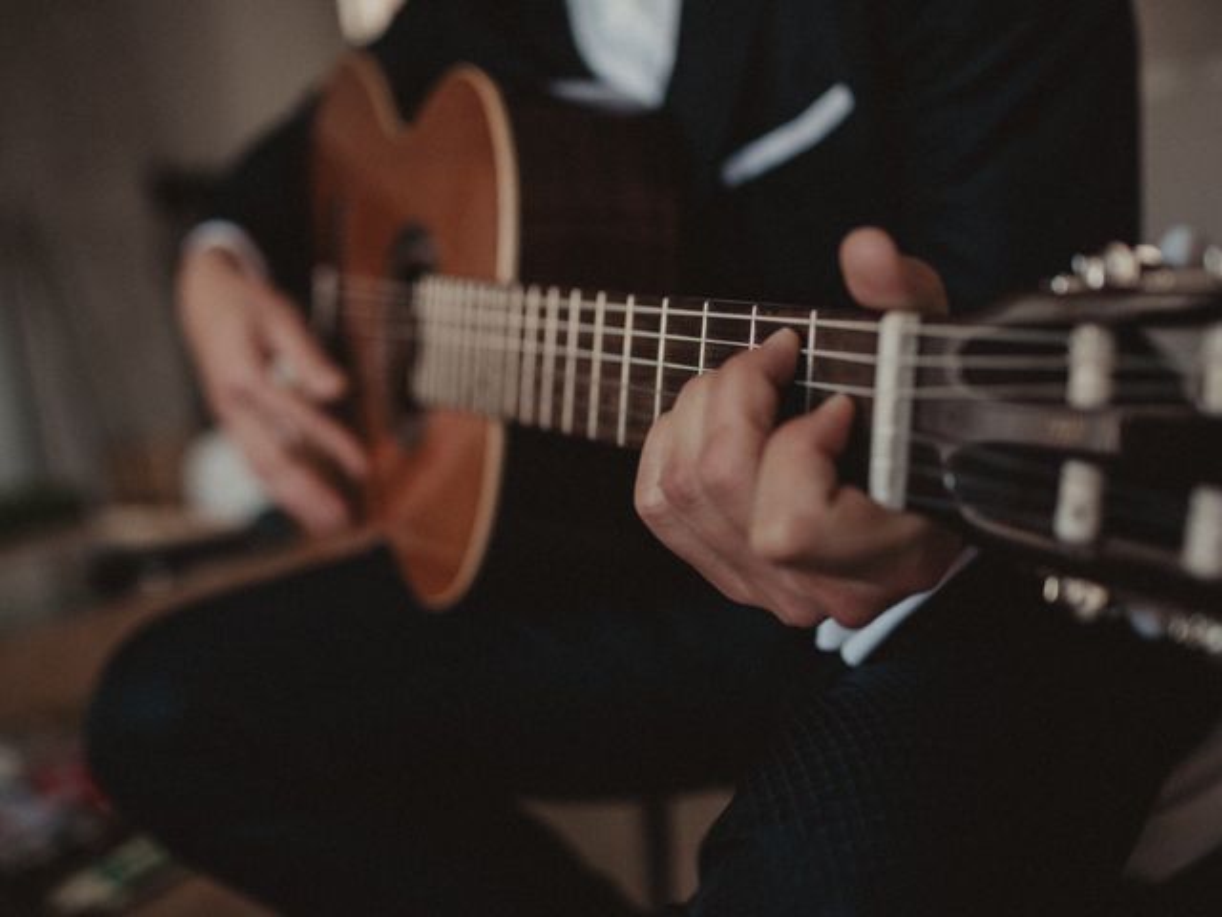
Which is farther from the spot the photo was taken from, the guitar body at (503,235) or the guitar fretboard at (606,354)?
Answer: the guitar body
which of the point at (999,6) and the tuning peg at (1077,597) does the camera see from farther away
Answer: the point at (999,6)
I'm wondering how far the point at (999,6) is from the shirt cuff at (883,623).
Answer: roughly 28.3 centimeters
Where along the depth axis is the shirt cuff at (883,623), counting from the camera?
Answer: roughly 59.2 centimeters
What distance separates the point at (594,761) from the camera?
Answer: roughly 77.1 centimeters
